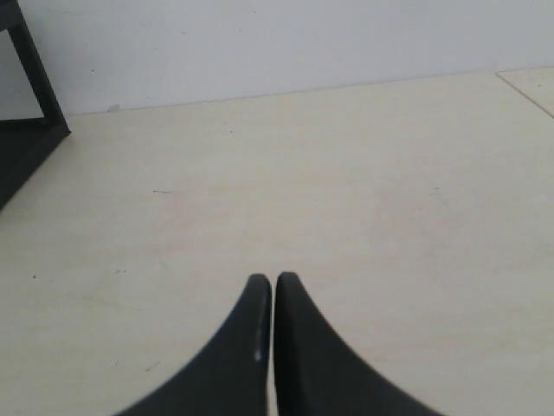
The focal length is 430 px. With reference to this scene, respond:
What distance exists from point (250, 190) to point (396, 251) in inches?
6.81

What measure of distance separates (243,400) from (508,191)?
1.434ft

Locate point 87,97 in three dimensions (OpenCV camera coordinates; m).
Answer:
(-0.289, -0.142, 0.660)

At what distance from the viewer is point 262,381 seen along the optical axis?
69 millimetres

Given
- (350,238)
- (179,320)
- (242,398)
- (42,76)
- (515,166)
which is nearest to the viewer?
(242,398)

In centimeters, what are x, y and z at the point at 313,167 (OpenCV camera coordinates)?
(4.4, -2.6, 49.6)

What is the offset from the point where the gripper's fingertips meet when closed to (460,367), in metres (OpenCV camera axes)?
(0.122, 0.085, 0.163)

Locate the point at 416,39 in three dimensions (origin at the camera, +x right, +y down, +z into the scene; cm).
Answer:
(20.7, -22.1, 63.1)

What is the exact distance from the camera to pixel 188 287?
0.362m

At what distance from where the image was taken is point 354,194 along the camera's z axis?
17.55 inches

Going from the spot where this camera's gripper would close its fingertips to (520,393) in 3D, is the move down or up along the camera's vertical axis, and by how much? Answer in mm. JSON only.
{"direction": "down", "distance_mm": 93}

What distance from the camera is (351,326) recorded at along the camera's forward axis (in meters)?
0.316

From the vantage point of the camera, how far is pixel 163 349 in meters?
0.315

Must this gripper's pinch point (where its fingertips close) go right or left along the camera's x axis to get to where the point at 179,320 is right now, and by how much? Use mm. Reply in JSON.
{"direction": "left", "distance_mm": 75}

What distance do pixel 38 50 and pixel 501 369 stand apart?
2.199 ft

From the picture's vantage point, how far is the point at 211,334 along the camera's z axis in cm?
32.1

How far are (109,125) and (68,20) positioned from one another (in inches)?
5.88

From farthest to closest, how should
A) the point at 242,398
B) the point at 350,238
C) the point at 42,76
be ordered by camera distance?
the point at 42,76, the point at 350,238, the point at 242,398

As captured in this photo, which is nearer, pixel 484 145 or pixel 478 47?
pixel 484 145

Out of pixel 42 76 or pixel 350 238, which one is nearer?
pixel 350 238

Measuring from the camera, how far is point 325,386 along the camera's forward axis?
0.067m

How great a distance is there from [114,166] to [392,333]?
0.390 m

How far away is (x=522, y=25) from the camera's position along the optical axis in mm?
626

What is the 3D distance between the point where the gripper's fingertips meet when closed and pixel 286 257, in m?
0.262

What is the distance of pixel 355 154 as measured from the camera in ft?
1.674

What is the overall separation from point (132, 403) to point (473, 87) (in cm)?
59.4

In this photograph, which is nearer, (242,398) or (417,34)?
(242,398)
